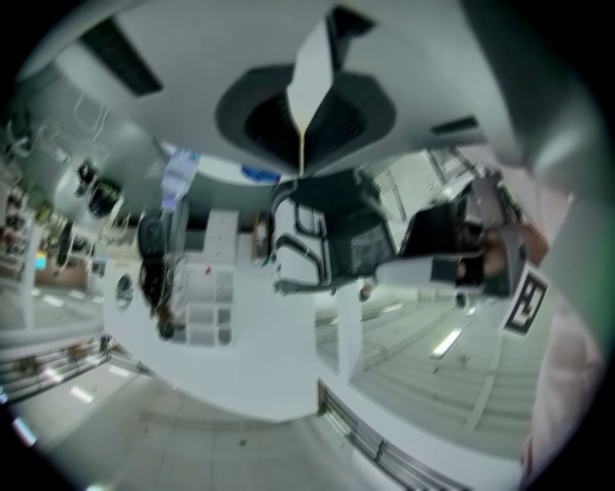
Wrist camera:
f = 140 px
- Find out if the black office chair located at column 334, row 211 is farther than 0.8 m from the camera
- yes
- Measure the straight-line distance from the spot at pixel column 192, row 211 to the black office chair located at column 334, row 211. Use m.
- 1.9 m
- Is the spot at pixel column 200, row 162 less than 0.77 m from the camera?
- yes
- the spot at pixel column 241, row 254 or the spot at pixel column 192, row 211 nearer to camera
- the spot at pixel column 192, row 211
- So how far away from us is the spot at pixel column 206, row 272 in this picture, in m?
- 1.9 m
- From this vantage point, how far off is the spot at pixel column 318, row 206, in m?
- 1.1 m
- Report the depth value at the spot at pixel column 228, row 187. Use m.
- 1.4 m
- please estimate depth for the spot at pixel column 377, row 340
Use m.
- 2.9 m
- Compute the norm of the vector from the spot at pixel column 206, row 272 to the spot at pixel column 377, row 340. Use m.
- 3.9 m
